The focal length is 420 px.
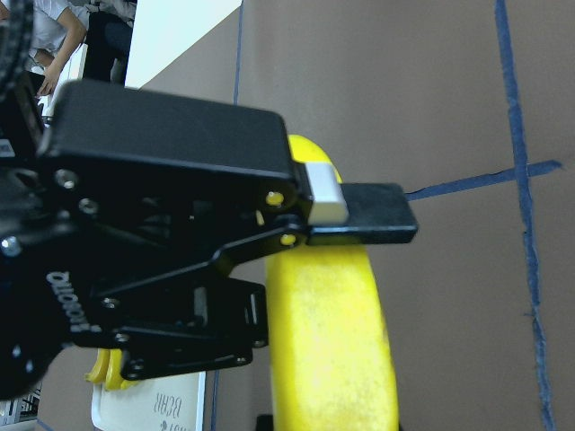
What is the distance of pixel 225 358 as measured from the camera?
190mm

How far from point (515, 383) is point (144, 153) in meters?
0.314

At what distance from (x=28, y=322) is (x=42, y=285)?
0.018 metres

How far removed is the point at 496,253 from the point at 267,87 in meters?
0.399

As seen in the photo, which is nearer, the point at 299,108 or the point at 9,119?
the point at 9,119

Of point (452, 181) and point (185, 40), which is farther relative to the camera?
point (185, 40)

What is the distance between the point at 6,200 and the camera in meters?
0.125

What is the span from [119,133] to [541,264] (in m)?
0.308

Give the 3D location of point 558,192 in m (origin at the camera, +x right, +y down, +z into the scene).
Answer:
(0.200, -0.016, 0.307)

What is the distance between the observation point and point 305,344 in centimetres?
13.1

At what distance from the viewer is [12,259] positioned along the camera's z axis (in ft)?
0.406

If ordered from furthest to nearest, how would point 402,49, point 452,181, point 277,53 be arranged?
point 277,53
point 402,49
point 452,181

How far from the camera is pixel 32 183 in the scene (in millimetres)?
128

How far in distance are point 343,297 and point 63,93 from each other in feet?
0.347

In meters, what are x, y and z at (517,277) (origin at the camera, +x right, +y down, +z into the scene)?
(0.175, 0.048, 0.316)

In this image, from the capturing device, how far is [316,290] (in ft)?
0.464

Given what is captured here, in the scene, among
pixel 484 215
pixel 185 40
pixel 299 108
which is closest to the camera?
pixel 484 215

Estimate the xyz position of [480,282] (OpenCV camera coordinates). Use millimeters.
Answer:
(155, 55, 336)

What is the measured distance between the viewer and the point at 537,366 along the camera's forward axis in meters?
0.295

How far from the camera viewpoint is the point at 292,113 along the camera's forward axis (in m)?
0.551

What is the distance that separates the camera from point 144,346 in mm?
173

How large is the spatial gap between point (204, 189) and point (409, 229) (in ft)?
0.231

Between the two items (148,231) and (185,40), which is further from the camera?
(185,40)
